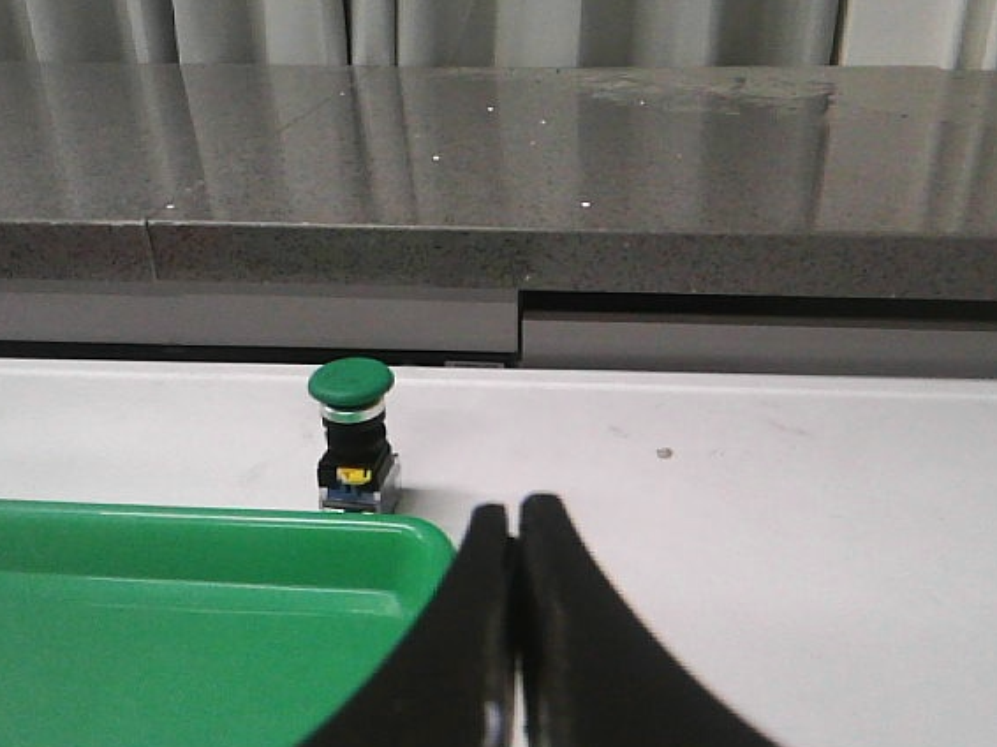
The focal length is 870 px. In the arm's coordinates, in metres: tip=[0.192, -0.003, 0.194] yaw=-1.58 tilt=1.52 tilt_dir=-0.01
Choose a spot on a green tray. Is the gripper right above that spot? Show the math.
Green tray: at (129, 638)
Going straight down, the gripper lands: below the image
Offset right in the image ≈ -0.157 m
Offset up in the image ≈ 0.180 m
Image right, in the arm's axes = (cos(yaw), sin(yaw)) = (cos(-1.58), sin(-1.58)) = (-0.009, -1.000)
Image up, in the arm's axes = (-sin(yaw), cos(yaw)) = (1.000, -0.009)
Move = offset right · image right + offset up · image up = -0.157 · (-0.009, -1.000) + 0.180 · (1.000, -0.009) = (0.181, 0.155) m
Target = tip + move = (0.192, -0.003) + (0.181, 0.155) = (0.373, 0.152) m
Distance to move = √(0.181² + 0.155²) = 0.238 m
Lined up (within 0.02 m)? 0.238 ≥ 0.02, so no
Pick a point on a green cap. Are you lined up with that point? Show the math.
Green cap: at (351, 383)
Going straight down, the gripper lands: below the image
Offset right in the image ≈ -0.074 m
Offset up in the image ≈ 0.251 m
Image right, in the arm's axes = (cos(yaw), sin(yaw)) = (cos(-1.58), sin(-1.58)) = (-0.009, -1.000)
Image up, in the arm's axes = (-sin(yaw), cos(yaw)) = (1.000, -0.009)
Move = offset right · image right + offset up · image up = -0.074 · (-0.009, -1.000) + 0.251 · (1.000, -0.009) = (0.252, 0.072) m
Target = tip + move = (0.192, -0.003) + (0.252, 0.072) = (0.444, 0.069) m
Distance to move = √(0.252² + 0.072²) = 0.262 m
Lined up (within 0.02 m)? 0.262 ≥ 0.02, so no
